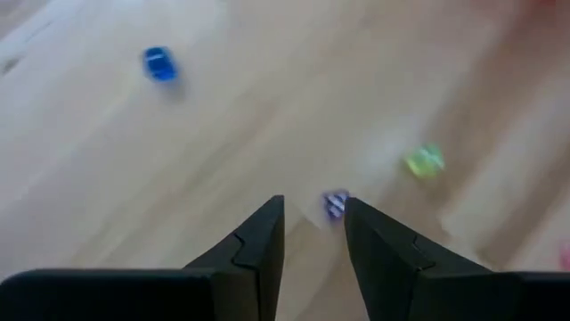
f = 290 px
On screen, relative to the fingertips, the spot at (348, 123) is higher.
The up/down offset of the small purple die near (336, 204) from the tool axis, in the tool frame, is 23 millimetres down.
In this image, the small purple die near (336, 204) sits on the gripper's right.
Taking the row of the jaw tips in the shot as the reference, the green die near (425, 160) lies above it.
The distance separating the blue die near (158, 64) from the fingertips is 131 millimetres.
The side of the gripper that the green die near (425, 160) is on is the right.
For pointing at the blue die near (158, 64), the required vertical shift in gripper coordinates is up.
